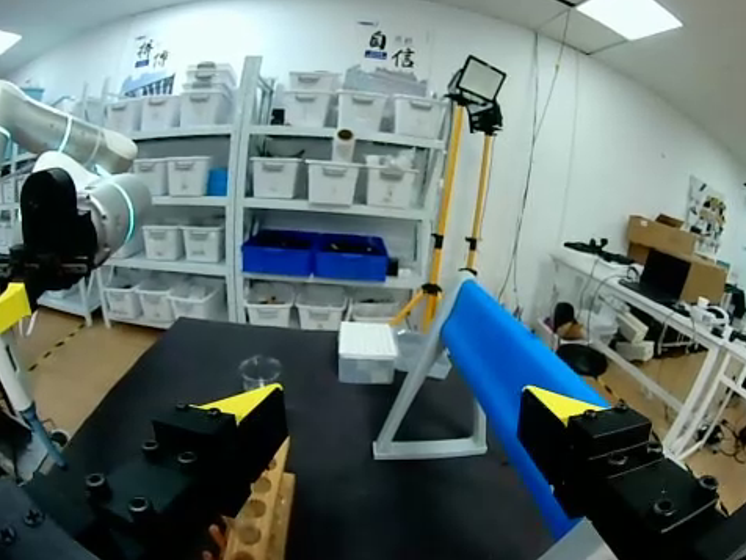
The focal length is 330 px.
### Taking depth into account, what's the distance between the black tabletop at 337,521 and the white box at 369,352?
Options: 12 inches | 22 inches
12 inches

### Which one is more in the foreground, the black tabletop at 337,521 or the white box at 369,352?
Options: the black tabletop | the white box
the black tabletop

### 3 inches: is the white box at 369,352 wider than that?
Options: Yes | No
Yes

